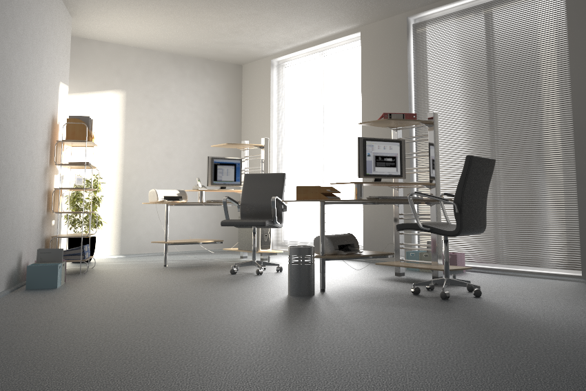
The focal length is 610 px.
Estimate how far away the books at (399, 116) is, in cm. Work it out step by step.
Edges: (380, 116), (416, 116)
True size ≈ 35.1 cm
Size in the image = 416 − 380 = 36 px
Distance = focal length × true size ÷ size in the image = 610 × 35.1 ÷ 36 = 594.8 cm
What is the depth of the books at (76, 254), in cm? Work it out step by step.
Edges: (63, 254), (89, 253)
True size ≈ 28.6 cm
Size in the image = √((89 − 63)² + (254 − 253)²) = 26 px
Distance = focal length × true size ÷ size in the image = 610 × 28.6 ÷ 26 = 671.0 cm
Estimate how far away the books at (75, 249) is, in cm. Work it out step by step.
Edges: (64, 255), (90, 249)
True size ≈ 28.7 cm
Size in the image = √((90 − 64)² + (255 − 249)²) = 27 px
Distance = focal length × true size ÷ size in the image = 610 × 28.7 ÷ 27 = 648.4 cm
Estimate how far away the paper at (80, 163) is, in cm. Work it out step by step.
Edges: (68, 164), (90, 163)
True size ≈ 24.7 cm
Size in the image = √((90 − 68)² + (164 − 163)²) = 22 px
Distance = focal length × true size ÷ size in the image = 610 × 24.7 ÷ 22 = 684.9 cm
